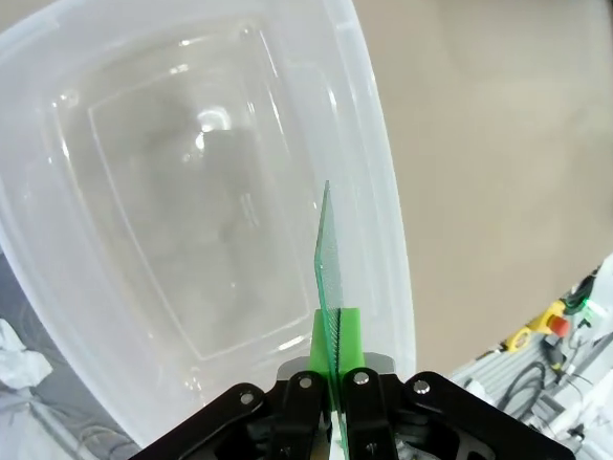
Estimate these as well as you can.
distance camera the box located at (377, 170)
219 mm
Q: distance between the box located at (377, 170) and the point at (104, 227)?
203 mm
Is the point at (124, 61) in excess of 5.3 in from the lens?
yep
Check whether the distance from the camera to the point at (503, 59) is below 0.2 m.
nope
